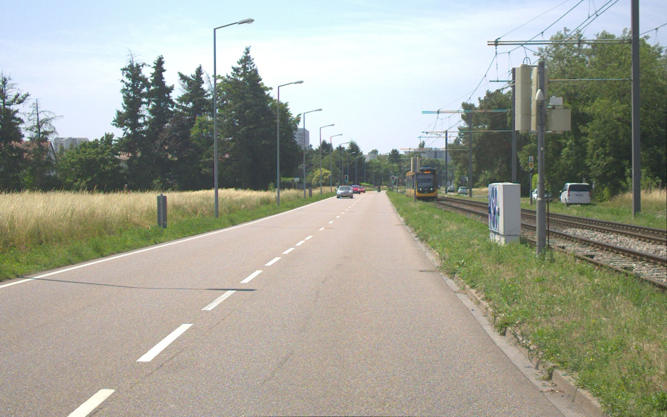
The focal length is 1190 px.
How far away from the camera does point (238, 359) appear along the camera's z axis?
10.8 metres

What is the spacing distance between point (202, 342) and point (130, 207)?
2628 cm

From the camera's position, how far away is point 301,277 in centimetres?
2066

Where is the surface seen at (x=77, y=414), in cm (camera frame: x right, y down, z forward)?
(-172, 141, 807)

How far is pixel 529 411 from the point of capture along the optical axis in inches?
327

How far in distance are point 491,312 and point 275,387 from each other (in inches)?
253

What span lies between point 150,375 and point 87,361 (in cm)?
98

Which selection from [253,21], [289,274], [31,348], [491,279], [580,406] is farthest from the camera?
[253,21]

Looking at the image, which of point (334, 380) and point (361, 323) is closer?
point (334, 380)

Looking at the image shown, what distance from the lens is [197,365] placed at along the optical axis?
406 inches

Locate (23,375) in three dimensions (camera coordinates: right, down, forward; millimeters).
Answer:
(-2500, 1378, 9660)

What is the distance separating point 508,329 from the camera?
41.5 feet

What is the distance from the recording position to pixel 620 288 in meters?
13.9

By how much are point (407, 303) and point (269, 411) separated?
8124 mm

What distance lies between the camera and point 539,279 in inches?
646

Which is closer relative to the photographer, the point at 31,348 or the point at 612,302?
the point at 31,348

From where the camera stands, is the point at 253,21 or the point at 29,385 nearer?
the point at 29,385

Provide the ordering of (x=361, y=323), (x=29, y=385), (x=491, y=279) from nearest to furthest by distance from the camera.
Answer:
(x=29, y=385)
(x=361, y=323)
(x=491, y=279)

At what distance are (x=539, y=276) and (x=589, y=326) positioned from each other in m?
5.95

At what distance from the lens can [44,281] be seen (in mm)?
19239

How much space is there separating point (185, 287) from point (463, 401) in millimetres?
10078

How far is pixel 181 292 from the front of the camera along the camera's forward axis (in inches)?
688

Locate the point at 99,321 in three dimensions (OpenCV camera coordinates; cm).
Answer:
(-267, 134, 1368)
